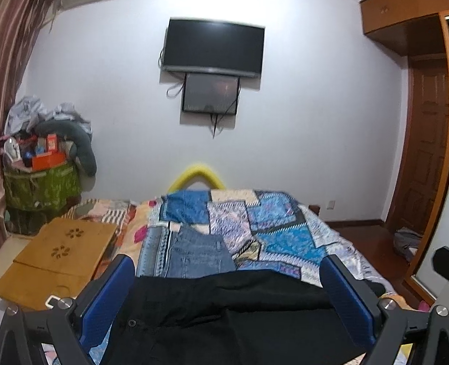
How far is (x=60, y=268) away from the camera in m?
0.517

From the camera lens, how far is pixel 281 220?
2.917ft

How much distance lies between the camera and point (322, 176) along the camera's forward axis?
1900mm

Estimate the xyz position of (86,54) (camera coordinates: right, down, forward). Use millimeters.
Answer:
(-1126, -1063, 1337)

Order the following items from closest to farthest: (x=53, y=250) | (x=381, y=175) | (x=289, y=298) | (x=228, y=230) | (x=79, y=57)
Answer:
(x=289, y=298) < (x=53, y=250) < (x=228, y=230) < (x=79, y=57) < (x=381, y=175)

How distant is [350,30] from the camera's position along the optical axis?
151.5cm

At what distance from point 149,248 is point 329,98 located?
5.962 ft

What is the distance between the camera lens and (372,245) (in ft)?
5.644

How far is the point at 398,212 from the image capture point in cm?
188.2

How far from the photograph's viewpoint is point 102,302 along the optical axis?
0.249 ft

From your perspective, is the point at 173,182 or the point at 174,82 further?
the point at 173,182

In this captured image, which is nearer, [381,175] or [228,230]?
[228,230]

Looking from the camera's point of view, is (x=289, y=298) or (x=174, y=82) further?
(x=174, y=82)

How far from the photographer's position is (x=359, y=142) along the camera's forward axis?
1.850 m

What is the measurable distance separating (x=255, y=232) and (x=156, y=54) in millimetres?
1459

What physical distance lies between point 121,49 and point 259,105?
119.5 centimetres

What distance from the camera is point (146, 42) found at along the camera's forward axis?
139.7cm

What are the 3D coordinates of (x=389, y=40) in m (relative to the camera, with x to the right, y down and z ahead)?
(1.618, -1.452, 1.395)

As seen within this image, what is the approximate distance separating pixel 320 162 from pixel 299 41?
1086mm

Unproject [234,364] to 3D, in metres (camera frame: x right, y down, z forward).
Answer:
(0.013, 0.261, 0.239)

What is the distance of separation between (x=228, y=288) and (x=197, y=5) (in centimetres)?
189.7

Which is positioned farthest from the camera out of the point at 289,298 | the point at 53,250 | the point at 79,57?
the point at 79,57

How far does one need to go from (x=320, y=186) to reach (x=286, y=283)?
1.628 metres
